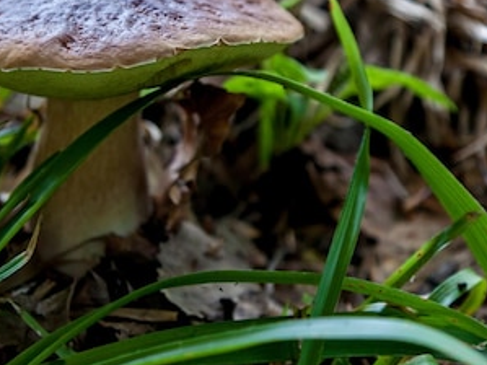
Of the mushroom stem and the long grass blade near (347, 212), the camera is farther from the mushroom stem.
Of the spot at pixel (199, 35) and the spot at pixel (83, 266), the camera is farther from the spot at pixel (83, 266).
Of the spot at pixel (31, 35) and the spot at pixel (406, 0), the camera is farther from the spot at pixel (406, 0).
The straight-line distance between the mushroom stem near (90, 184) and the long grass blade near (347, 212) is 10 cm.
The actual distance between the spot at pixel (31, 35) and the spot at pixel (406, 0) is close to 24 cm.
